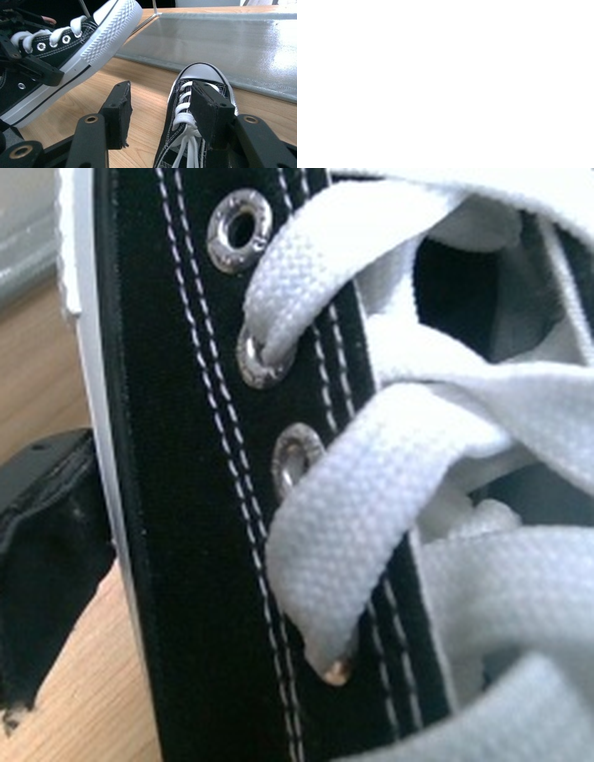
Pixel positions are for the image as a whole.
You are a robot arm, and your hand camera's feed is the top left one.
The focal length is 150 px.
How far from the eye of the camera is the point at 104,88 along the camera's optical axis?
33.6 cm

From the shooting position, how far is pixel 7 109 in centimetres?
20.6

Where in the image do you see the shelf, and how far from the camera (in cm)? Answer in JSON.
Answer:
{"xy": [227, 39], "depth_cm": 34.3}

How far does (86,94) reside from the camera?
1.107 feet

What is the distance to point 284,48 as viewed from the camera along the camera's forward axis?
27.7 centimetres

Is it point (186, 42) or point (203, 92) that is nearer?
point (203, 92)

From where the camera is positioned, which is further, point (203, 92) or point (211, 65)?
point (211, 65)

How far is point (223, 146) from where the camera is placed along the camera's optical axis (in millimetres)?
74

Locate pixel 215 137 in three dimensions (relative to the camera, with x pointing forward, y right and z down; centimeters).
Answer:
(7.3, 3.3, 2.6)

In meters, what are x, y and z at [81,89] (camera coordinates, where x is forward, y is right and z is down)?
(0.356, -0.158, 0.013)

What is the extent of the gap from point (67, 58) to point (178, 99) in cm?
14.1

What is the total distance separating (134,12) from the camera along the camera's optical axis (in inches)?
6.74

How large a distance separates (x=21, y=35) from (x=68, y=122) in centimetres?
17.1

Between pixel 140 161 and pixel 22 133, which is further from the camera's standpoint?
pixel 22 133

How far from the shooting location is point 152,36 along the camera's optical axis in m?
0.45

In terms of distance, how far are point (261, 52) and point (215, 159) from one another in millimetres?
269

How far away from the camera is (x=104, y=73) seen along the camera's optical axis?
0.38 metres
